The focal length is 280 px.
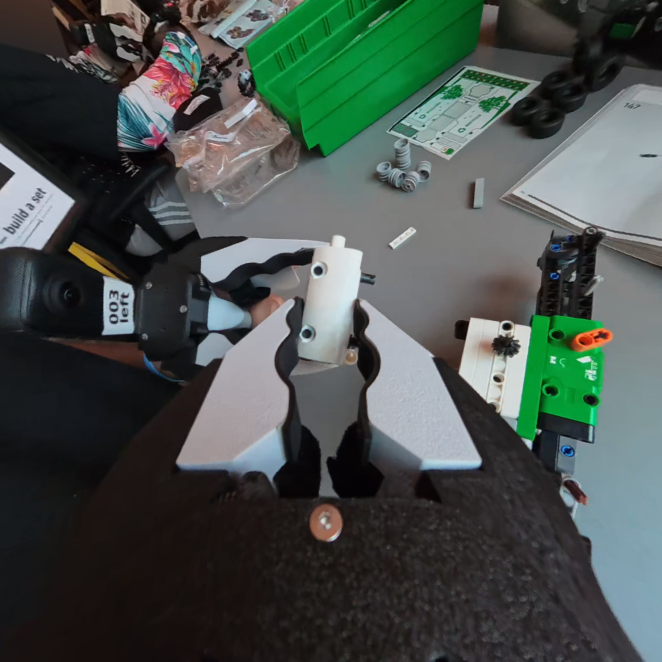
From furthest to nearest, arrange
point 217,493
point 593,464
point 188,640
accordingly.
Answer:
point 593,464 > point 217,493 > point 188,640

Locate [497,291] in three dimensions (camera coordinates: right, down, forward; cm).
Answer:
(15.2, -3.6, 25.3)

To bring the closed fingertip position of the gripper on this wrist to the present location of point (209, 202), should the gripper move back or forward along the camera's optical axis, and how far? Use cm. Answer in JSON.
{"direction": "forward", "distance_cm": 32.5}

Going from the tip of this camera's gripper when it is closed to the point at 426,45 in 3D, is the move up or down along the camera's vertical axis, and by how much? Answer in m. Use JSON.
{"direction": "up", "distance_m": 0.358}

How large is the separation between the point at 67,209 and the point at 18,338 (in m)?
0.31

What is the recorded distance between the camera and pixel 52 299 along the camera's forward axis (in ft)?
0.48

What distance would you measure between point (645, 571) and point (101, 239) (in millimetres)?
1213

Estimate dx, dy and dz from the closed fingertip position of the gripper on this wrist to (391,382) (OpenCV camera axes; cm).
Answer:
(1.9, 3.1, -6.8)

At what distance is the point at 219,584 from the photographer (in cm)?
4.3

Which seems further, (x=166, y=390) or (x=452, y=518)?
(x=166, y=390)

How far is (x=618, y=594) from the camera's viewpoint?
0.526 ft

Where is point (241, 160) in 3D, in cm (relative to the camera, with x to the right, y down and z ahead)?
(-13.4, -25.4, 41.5)

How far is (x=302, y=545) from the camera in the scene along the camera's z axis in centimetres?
4.7

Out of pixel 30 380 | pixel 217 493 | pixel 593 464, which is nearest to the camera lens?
pixel 217 493

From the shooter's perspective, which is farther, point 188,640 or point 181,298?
point 181,298

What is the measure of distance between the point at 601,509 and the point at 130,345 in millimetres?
459

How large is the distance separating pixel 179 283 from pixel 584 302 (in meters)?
0.27

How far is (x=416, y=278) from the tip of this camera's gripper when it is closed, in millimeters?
166

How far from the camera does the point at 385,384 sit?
3.28 inches

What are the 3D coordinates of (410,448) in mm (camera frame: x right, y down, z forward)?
(19, 28, 66)

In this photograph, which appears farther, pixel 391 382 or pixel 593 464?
pixel 593 464

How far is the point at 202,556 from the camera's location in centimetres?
4.5

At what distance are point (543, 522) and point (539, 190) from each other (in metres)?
0.32

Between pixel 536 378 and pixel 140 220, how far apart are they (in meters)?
1.00

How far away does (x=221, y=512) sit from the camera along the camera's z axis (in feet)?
0.17

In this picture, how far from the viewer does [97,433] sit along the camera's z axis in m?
0.23

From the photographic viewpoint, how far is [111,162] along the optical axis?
0.76 m
